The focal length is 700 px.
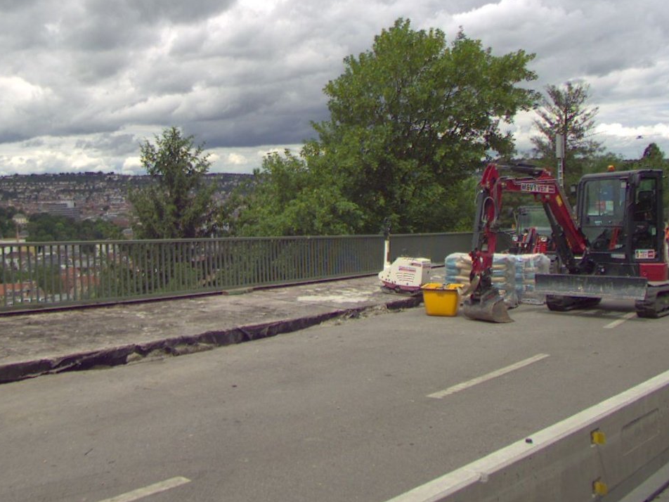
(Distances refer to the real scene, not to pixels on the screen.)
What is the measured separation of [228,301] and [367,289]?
3901mm

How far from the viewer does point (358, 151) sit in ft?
81.8

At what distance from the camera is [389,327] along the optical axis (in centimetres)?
1073

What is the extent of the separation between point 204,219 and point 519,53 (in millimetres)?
14409

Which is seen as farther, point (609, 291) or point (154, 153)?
point (154, 153)

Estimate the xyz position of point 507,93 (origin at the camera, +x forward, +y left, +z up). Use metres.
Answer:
(25.57, -5.83, 5.28)

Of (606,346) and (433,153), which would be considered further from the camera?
(433,153)

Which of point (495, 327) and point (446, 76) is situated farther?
point (446, 76)

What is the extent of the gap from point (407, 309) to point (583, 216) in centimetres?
379

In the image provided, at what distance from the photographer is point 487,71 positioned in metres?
25.7

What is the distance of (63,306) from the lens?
34.4ft

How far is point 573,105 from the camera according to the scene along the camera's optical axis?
83.2 m

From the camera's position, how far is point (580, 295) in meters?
14.2

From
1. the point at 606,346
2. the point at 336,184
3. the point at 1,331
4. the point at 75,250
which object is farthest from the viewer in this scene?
the point at 336,184

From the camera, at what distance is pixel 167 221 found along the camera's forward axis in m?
28.4

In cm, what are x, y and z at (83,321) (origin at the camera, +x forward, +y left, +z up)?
(946, 352, -97)

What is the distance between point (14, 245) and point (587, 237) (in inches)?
392

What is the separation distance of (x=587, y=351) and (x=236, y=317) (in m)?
4.71

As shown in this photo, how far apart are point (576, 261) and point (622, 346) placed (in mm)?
4278

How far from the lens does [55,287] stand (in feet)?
34.2

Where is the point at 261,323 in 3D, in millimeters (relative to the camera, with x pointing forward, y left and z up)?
(10505, 1105, -1049)

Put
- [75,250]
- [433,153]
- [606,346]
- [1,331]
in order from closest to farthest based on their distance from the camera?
1. [1,331]
2. [606,346]
3. [75,250]
4. [433,153]

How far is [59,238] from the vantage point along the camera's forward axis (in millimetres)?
10409
